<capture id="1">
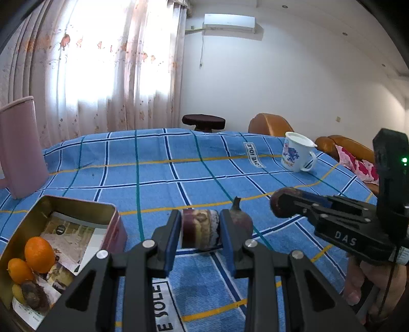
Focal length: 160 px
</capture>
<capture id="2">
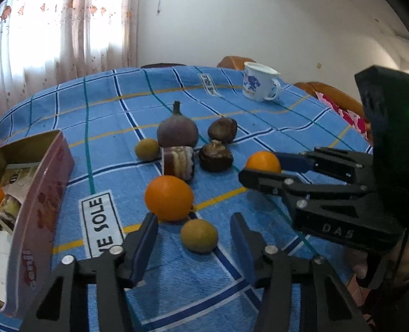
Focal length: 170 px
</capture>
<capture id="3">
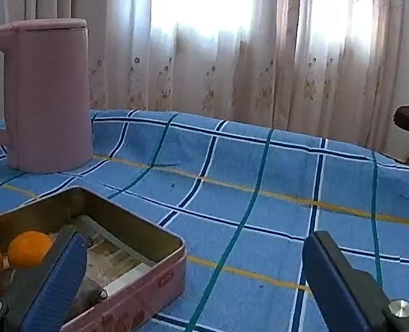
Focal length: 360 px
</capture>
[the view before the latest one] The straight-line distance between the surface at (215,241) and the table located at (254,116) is 28.2 centimeters.
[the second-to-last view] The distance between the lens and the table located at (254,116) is 33.0 centimeters.
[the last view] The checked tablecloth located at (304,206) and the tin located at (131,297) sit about 26.7 centimeters from each other.
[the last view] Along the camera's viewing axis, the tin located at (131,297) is 23.1 centimeters out.
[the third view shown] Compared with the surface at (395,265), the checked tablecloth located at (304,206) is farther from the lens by 10.8 centimeters.
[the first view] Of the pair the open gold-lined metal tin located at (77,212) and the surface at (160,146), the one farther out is the surface at (160,146).
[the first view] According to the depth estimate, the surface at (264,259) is 6.3 centimeters from the camera.
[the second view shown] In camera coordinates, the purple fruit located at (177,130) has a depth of 17.9 centimeters.
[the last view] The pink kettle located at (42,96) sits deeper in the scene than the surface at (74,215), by 7.9 centimeters.
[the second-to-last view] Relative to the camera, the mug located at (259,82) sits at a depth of 40.0 centimeters.
